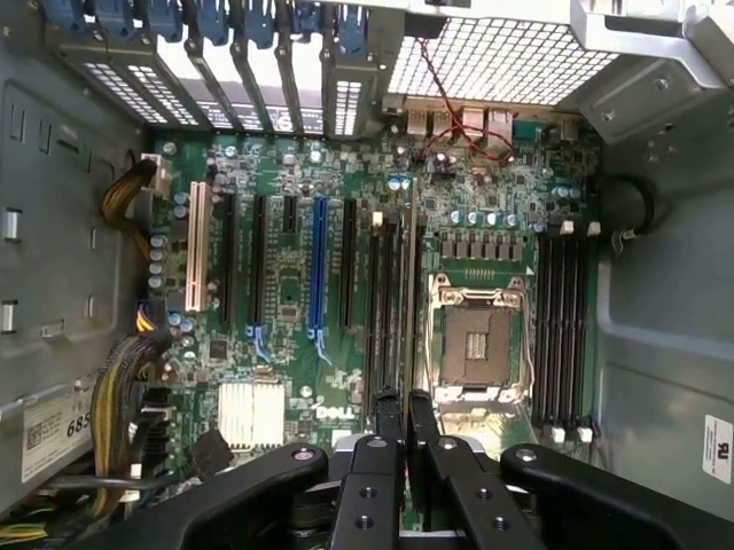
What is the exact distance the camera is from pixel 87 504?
9.48 inches

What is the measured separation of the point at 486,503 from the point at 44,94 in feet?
0.789

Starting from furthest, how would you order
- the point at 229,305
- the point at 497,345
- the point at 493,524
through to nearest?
the point at 497,345, the point at 229,305, the point at 493,524

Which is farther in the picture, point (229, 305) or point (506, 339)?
point (506, 339)

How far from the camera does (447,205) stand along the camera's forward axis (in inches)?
12.83

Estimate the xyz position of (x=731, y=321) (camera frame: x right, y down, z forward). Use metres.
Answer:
(0.178, 0.020, 0.218)

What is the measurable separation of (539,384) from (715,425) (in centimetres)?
11.2

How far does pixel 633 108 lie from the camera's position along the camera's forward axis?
0.246m

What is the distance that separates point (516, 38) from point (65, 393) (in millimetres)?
284

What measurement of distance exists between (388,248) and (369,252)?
0.013 meters

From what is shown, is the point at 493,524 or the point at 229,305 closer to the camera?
the point at 493,524

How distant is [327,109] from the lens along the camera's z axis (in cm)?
26.2

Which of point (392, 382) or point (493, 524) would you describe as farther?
point (392, 382)

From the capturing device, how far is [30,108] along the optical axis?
19.3 centimetres

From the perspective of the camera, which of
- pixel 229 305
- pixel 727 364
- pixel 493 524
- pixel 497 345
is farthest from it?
pixel 497 345

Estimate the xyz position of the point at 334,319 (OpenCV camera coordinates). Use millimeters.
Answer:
(-22, 27, 319)

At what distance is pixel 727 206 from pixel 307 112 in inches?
9.11

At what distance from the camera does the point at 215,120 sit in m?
0.294

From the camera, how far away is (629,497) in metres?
0.084

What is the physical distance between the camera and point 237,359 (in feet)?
1.029

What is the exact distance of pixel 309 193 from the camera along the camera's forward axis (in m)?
0.318

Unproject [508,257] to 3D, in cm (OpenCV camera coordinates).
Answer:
(10.2, -1.6, 32.4)

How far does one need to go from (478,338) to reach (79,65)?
286mm
